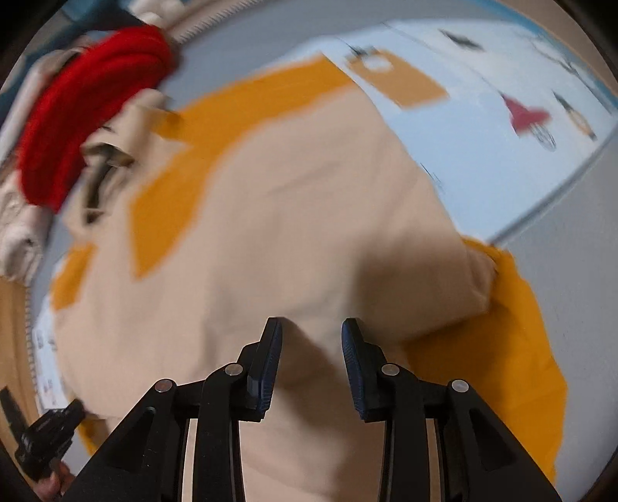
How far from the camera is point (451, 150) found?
0.444ft

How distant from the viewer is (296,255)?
128mm

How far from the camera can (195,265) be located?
14.6 centimetres

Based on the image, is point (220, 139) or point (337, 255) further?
point (220, 139)

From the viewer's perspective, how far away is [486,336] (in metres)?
0.10

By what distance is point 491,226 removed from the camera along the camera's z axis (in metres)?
0.12

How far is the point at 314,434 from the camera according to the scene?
0.11m

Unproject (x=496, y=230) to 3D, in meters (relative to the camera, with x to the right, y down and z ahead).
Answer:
(0.118, -0.020, 0.116)

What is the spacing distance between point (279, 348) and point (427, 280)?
0.259 ft

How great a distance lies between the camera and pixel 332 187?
0.13 m

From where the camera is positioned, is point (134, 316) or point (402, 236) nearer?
point (402, 236)

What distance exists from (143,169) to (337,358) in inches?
10.36

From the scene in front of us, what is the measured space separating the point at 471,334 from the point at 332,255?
3.36 inches

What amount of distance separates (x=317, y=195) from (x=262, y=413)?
11.2cm

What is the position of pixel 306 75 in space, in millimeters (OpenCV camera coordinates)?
(-3, -187, 185)

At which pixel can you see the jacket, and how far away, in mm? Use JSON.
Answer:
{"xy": [309, 232], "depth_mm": 129}

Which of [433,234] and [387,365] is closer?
[387,365]

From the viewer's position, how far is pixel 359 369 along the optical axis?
0.08 metres
